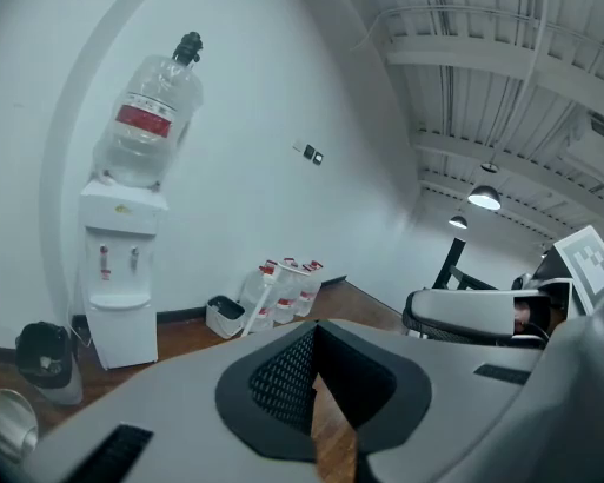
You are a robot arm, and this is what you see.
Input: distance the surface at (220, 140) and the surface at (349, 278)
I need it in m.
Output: 2.67 m
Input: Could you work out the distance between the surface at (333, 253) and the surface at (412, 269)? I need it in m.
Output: 4.15 m
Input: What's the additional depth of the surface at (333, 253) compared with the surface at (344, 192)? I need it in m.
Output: 0.36 m
